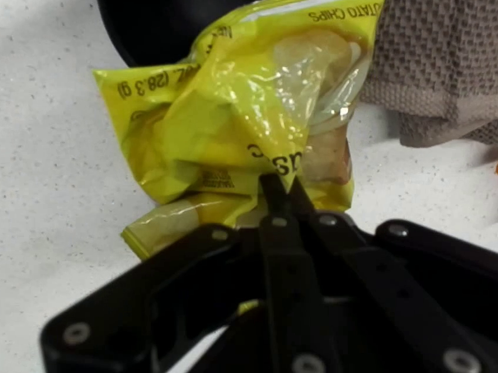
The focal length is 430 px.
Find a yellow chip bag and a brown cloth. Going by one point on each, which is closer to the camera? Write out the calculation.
Yellow chip bag: pixel (233, 115), depth ~ 14.3 cm
Brown cloth: pixel (475, 43), depth ~ 22.2 cm
Depths: 14.3 < 22.2
Answer: yellow chip bag
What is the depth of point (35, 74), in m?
0.27
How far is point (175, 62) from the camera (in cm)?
23.5
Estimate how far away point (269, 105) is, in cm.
14.5
